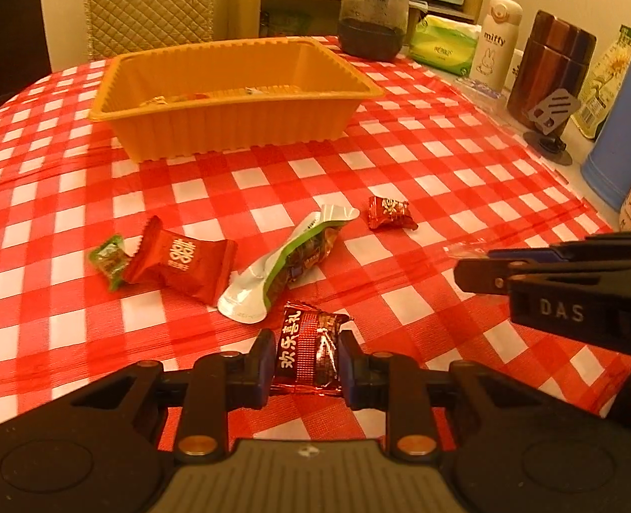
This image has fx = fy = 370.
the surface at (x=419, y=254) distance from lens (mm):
281
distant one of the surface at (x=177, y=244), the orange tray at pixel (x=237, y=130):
orange tray at pixel (x=237, y=130)
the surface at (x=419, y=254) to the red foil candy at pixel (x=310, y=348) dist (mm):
159
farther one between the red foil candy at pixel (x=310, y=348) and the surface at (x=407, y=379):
red foil candy at pixel (x=310, y=348)
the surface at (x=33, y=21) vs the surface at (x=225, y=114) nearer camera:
surface at (x=225, y=114)
